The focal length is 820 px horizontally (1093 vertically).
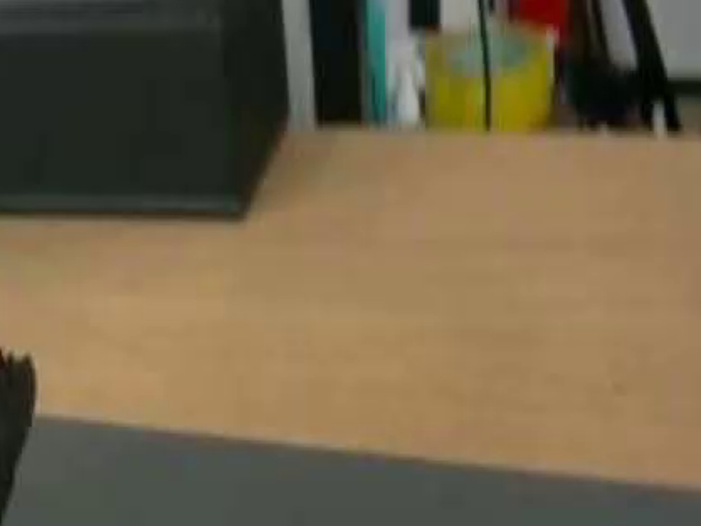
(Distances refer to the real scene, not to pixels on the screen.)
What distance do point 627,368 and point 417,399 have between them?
0.307 ft

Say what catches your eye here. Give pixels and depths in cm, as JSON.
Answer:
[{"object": "black box", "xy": [94, 66], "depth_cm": 44.6}]

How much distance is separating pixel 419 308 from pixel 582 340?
0.076 metres

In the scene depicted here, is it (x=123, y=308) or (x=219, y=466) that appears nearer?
(x=219, y=466)

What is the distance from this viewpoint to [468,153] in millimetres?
519

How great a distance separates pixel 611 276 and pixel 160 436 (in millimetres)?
227

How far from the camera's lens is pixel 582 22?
8.027 feet

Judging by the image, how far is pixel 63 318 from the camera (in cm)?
41.3

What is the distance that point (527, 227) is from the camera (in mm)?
455

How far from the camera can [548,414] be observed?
34.7 cm

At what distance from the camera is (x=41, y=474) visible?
0.328 metres

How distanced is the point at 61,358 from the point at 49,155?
0.122 metres

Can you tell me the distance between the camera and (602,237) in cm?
44.3

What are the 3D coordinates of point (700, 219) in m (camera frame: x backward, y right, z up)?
(-0.453, 0.185, 0.016)

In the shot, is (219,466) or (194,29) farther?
(194,29)

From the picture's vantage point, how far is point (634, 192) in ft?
1.564

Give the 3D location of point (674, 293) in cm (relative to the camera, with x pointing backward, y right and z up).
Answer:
(-40.6, 15.5, -1.2)

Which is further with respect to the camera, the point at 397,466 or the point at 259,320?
the point at 259,320
